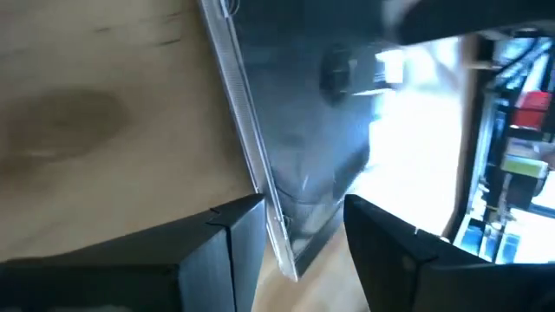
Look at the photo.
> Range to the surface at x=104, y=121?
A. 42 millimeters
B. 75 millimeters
B. 75 millimeters
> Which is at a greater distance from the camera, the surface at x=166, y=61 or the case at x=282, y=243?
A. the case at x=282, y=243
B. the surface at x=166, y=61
A. the case at x=282, y=243
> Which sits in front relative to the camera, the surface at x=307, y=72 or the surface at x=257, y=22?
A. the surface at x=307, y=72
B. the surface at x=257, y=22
B. the surface at x=257, y=22
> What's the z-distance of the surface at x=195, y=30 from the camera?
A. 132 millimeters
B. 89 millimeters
B. 89 millimeters
